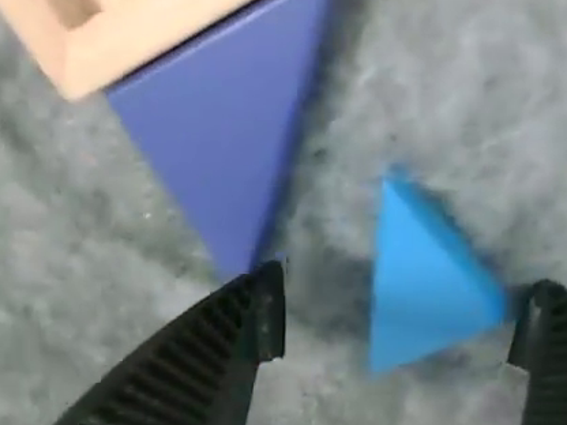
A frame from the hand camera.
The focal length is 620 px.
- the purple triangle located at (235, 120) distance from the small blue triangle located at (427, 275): 45 mm
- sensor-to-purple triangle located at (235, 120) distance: 110 mm
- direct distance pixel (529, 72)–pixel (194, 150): 60 mm
